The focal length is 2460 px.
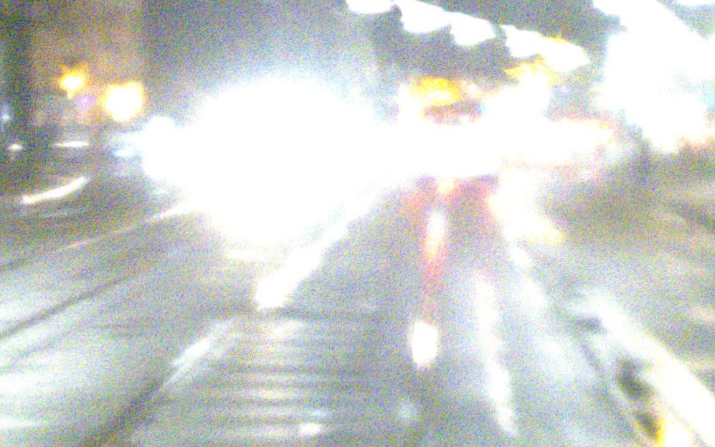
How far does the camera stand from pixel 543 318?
19.9 meters

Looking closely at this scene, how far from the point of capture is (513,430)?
1264cm

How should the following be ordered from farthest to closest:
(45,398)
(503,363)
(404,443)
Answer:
(503,363) > (45,398) > (404,443)

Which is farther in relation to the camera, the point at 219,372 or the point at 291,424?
the point at 219,372

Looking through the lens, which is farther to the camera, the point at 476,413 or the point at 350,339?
the point at 350,339

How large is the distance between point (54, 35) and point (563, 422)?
47799 millimetres

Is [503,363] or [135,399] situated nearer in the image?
[135,399]

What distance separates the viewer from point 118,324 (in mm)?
19004

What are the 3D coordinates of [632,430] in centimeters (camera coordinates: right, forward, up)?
(143, 1272, -107)

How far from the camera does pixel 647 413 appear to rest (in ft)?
43.3

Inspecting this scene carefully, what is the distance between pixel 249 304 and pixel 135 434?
810 centimetres

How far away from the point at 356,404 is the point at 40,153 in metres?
46.8

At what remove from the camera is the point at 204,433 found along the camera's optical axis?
12.7 m

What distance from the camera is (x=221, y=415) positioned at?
13257 mm

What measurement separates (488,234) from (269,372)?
3762 centimetres

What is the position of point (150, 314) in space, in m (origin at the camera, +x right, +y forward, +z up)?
(-1.69, 20.22, -0.74)

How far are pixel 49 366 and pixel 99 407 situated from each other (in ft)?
8.48

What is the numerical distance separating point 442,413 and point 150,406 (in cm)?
162

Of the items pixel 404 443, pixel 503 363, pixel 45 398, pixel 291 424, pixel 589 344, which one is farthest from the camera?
pixel 589 344

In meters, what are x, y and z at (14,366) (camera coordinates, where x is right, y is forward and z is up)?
(-2.23, 16.18, -0.93)

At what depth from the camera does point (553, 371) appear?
15.9 meters

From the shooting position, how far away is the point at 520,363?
16.2 m

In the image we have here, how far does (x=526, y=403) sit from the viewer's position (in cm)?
1364
